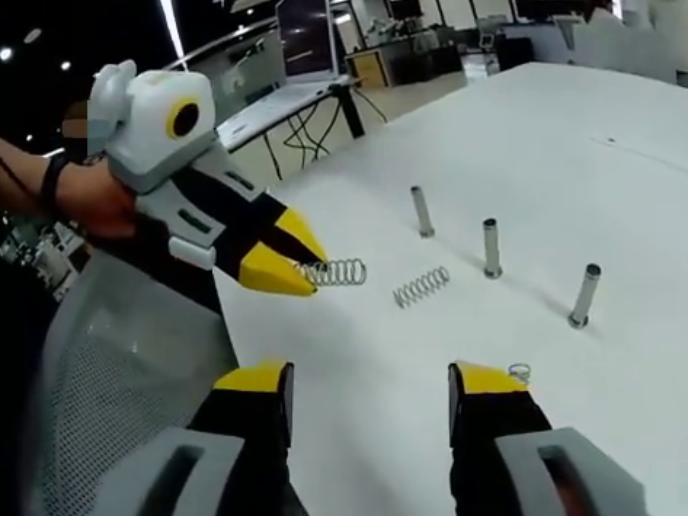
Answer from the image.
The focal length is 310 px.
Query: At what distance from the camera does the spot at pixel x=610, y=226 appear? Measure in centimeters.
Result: 22.7
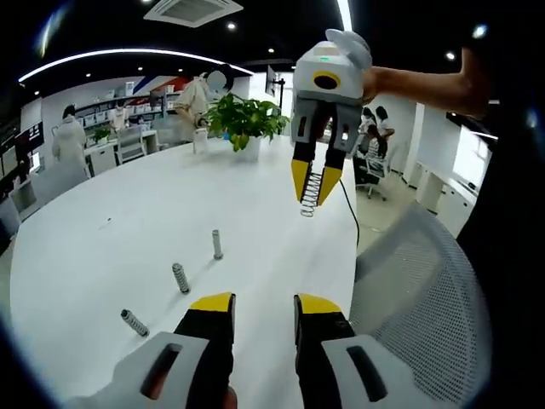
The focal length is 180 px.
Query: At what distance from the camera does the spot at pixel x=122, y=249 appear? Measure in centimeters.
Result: 28.2
